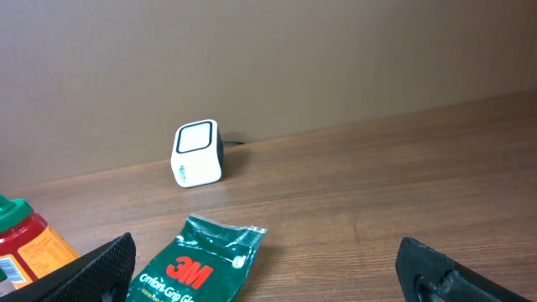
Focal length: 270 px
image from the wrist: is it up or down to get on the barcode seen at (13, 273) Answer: down
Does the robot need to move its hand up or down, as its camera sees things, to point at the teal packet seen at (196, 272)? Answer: down
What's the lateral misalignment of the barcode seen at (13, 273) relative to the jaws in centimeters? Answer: 22.1 cm to the left
